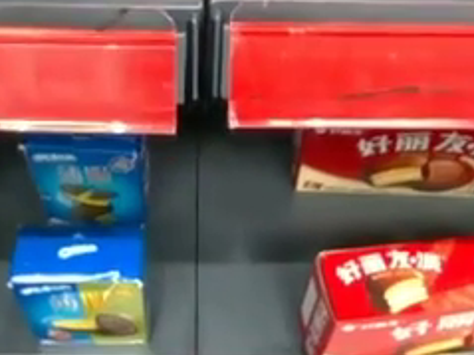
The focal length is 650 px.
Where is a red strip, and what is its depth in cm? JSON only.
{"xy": [399, 74], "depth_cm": 24.2}
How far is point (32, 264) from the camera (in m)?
0.478
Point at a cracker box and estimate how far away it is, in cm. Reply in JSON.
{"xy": [447, 298], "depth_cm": 48.2}
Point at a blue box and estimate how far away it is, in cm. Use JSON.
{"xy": [76, 278], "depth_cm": 47.5}
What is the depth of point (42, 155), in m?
0.540
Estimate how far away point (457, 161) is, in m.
0.610
